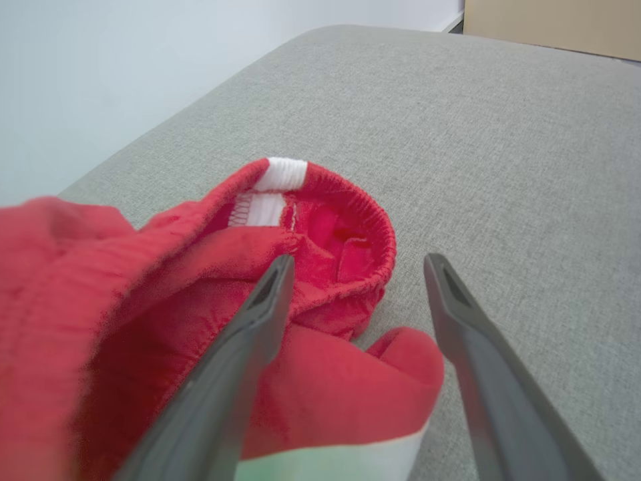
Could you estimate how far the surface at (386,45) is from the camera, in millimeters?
363 millimeters, roughly.
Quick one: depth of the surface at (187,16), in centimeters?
Around 49.0 centimeters.
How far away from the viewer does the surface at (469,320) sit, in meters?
Estimated at 0.076 meters.
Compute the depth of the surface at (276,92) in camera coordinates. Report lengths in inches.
That's 12.9 inches.
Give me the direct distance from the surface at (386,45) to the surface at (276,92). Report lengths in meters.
That's roughly 0.142 meters.
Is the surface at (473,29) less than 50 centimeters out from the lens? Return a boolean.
false
